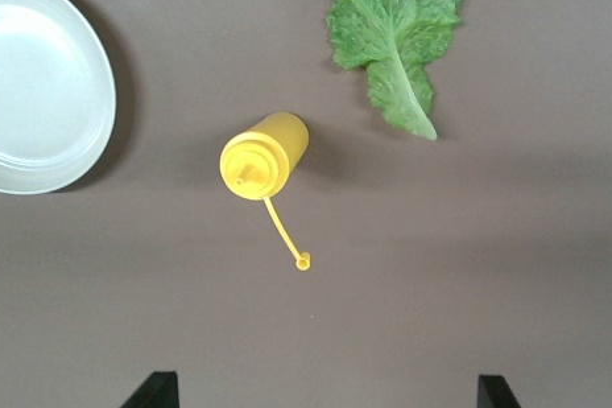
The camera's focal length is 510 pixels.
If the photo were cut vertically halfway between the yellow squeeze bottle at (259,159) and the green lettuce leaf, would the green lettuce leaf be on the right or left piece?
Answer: right
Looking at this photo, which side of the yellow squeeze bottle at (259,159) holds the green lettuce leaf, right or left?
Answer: right
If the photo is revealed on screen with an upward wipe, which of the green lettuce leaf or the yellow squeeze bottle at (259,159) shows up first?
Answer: the yellow squeeze bottle
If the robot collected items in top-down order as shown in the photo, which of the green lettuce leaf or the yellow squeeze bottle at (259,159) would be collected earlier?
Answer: the green lettuce leaf
